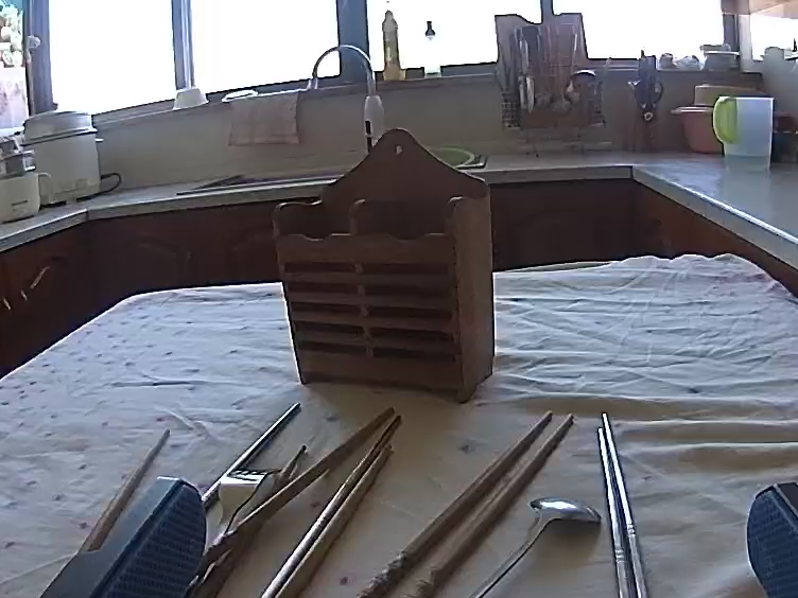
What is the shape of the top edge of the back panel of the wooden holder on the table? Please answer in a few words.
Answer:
A curved, rounded peak
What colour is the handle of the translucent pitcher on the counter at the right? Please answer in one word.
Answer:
Green
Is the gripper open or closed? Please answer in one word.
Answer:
Open
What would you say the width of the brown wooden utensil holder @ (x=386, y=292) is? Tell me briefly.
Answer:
Close to 15.9cm.
